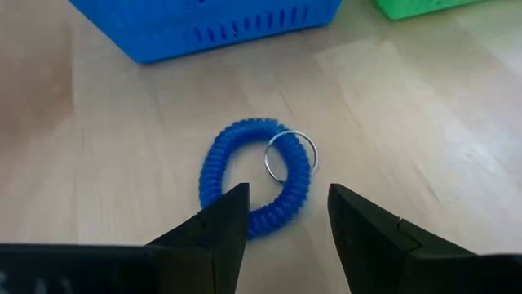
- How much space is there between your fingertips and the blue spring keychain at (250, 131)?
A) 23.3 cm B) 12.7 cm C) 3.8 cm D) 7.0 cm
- C
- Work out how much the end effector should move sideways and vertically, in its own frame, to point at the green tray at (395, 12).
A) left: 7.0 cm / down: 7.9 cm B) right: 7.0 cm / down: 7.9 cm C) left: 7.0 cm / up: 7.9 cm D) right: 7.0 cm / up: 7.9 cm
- D
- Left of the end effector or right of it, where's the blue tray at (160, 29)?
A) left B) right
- A
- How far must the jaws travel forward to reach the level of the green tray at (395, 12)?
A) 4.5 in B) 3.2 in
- B
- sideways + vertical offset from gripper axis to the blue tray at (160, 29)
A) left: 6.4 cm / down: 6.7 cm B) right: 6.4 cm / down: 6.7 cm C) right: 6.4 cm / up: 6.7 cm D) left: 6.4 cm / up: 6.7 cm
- D
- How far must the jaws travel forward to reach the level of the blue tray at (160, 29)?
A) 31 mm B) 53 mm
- B
